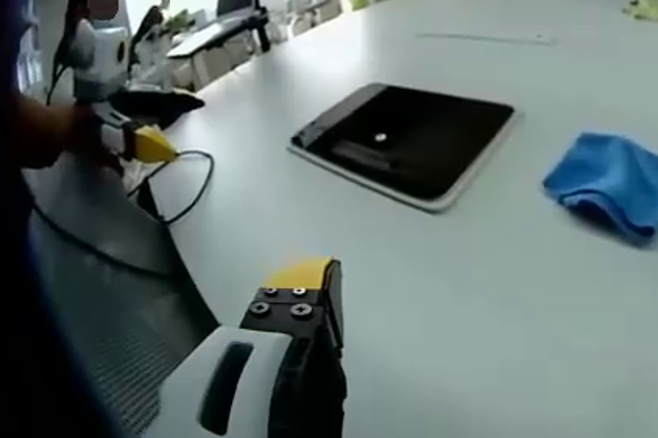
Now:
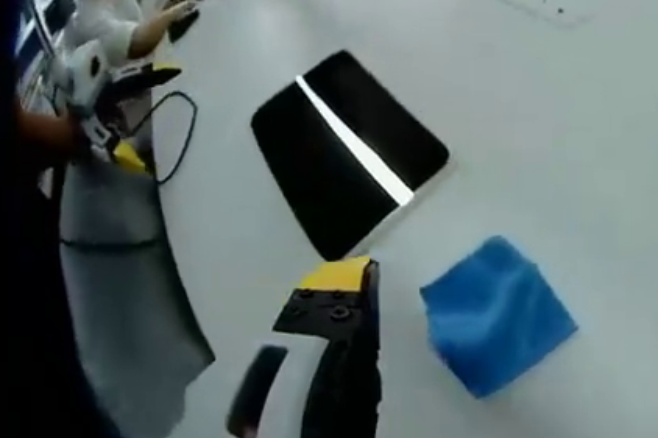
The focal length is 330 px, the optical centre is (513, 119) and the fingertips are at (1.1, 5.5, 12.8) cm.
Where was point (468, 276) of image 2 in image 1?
[578, 159]
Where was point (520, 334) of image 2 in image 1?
[647, 176]
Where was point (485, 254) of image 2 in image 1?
[584, 142]
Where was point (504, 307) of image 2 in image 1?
[623, 161]
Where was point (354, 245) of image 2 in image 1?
[457, 178]
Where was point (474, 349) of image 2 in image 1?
[618, 198]
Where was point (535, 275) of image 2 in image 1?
[629, 141]
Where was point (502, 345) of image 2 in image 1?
[639, 191]
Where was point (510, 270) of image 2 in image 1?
[609, 142]
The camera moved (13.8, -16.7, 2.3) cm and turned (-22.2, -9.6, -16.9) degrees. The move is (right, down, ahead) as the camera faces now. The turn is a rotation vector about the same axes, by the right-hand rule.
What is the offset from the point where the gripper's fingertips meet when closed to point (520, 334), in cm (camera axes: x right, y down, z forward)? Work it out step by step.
Match in image 1: (647, 176)
Lens distortion: too large to triangulate
Depth by eye: about 20.2 cm
Right of the camera: about 0.5 cm
Down from the camera: about 15.5 cm
From the fingertips = (right, down, depth) - fingertips = (0.5, 15.5, 20.2) - (1.1, 5.5, 12.8) = (-0.6, 10.0, 7.4) cm
Would the fingertips close on that exact spot? no
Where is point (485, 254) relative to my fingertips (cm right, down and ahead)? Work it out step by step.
Match in image 1: (584, 142)
Lens distortion: small
With the camera's turn undone = (584, 142) rotated by (22.2, 9.6, 16.9) degrees = (657, 41)
Shift in y = 41 - 254 = -213 px
Pixels from centre = 41 - 119 = -78 px
Depth = (focal length * move down - pixels from centre * move ahead) / shift = (330 * (-16.7) - (-78) * 2.3) / (-213) = (-5511 - (-179.4)) / (-213) = -5331.6 / (-213) = 25.0 cm
Right of the camera: about -2.3 cm
Down from the camera: about 10.9 cm
From the fingertips = (right, down, depth) - fingertips = (-2.3, 10.9, 25.0) - (1.1, 5.5, 12.8) = (-3.4, 5.4, 12.2) cm
Would the fingertips close on that exact spot? no
